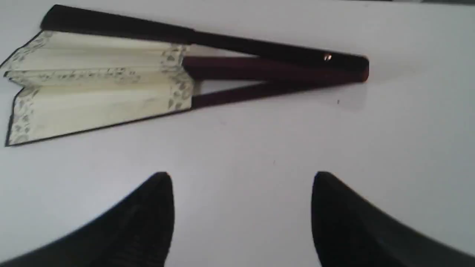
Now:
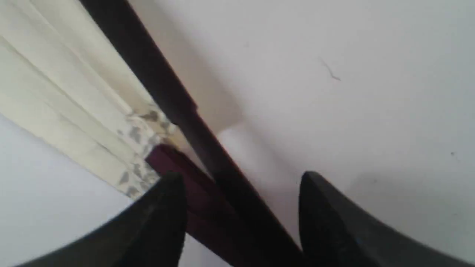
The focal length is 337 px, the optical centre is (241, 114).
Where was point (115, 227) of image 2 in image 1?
on the gripper
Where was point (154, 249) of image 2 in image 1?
on the gripper
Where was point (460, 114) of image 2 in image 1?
[278, 134]
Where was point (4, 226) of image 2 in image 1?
[3, 224]
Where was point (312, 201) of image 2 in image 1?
on the gripper
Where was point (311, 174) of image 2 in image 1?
on the gripper
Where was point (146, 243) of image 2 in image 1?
on the gripper
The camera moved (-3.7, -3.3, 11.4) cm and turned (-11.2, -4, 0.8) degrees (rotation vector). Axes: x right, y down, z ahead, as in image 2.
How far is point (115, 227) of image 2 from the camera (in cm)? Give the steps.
Match in image 1: it moves with the camera, so can't triangulate
Estimated depth ~ 7.8 cm
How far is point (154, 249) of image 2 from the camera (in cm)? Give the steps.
Match in image 1: it moves with the camera, so can't triangulate
Estimated depth ~ 8.4 cm
